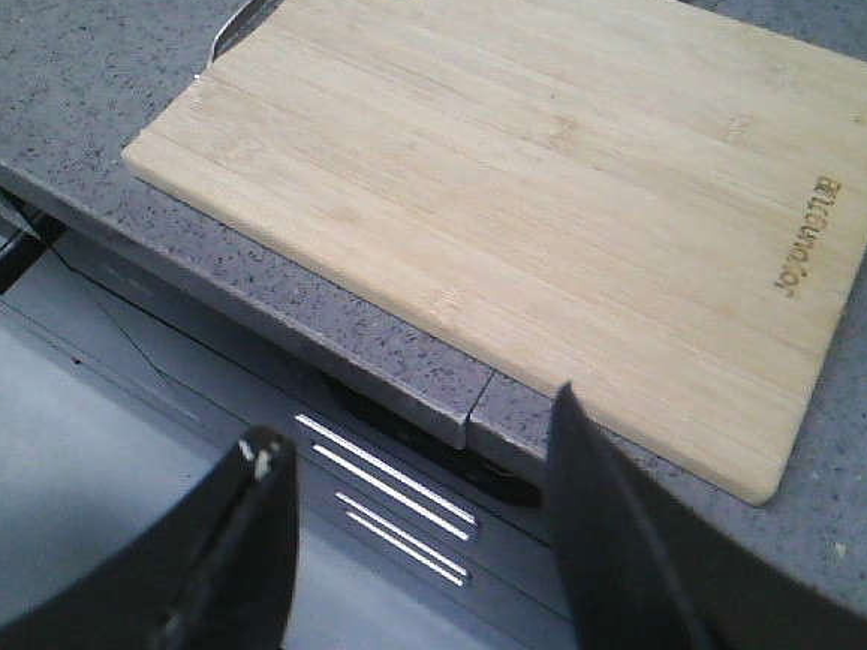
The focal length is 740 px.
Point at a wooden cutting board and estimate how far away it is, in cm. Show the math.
Location: (613, 186)
Edges: (284, 4), (845, 301)
Apparent size = √((845 - 284)² + (301 - 4)²) = 635 px
True size ≈ 32.1 cm
Distance from the camera = focal length · true size / apparent size = 740 · 32.1 / 635 = 37.4 cm
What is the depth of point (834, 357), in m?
0.315
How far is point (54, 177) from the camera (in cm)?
38.8
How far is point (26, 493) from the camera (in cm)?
114.9
